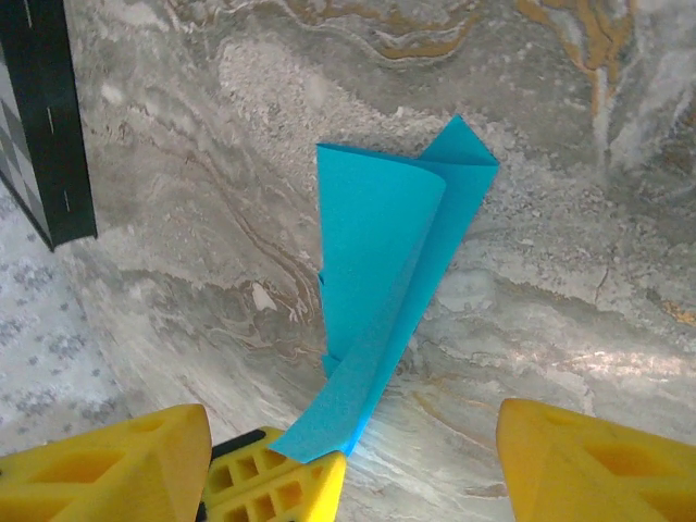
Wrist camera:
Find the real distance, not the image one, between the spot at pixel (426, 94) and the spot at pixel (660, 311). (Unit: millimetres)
about 89 mm
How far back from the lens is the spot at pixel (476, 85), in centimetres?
about 12.0 cm
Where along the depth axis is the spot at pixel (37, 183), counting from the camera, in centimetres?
about 35.0 cm
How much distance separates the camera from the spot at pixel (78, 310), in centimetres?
about 66.9 cm
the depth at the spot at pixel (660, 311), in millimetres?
about 109 mm
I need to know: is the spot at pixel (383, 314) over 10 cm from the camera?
yes
